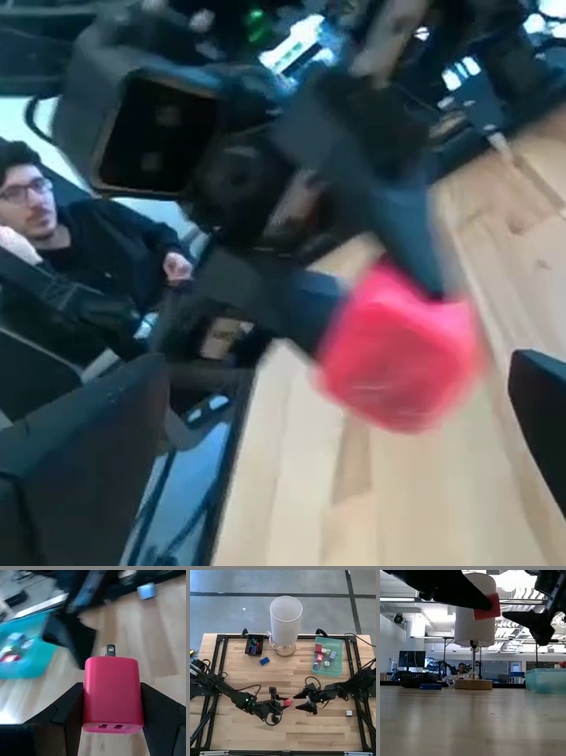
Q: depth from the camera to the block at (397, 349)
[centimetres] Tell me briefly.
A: 12.8 centimeters.
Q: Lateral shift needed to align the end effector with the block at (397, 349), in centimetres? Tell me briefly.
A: 1.4 centimeters right.
